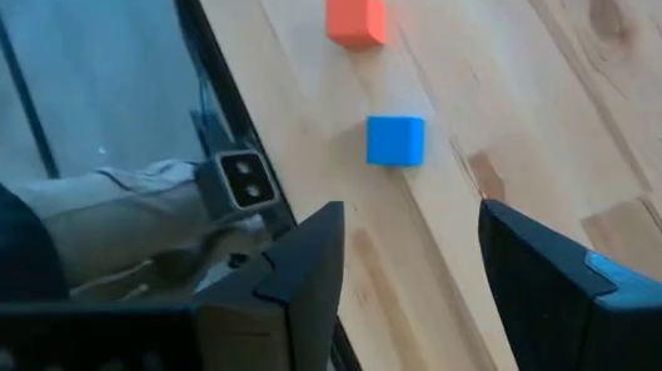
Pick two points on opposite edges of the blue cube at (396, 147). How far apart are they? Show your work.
True size ≈ 3.0 cm
Endpoints: (396, 116), (396, 165)
Apparent size = 165 − 116 = 49 px
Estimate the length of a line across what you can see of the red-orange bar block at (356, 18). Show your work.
True size ≈ 3.9 cm
Endpoints: (327, 18), (384, 18)
Apparent size = 384 − 327 = 57 px
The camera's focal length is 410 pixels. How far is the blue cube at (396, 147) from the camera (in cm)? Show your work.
Distance = focal length × true size / apparent size = 410 × 3.0 / 49 = 25.1 cm
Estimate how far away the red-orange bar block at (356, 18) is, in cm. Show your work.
Distance = focal length × true size / apparent size = 410 × 3.9 / 57 = 28.1 cm
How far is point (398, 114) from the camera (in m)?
0.282
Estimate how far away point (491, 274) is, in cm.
9.6
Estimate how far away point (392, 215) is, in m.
0.284
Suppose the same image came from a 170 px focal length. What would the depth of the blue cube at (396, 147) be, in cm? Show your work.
Distance = focal length × true size / apparent size = 170 × 3.0 / 49 = 10.4 cm
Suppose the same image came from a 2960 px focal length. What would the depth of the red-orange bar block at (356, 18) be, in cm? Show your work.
Distance = focal length × true size / apparent size = 2960 × 3.9 / 57 = 202.5 cm
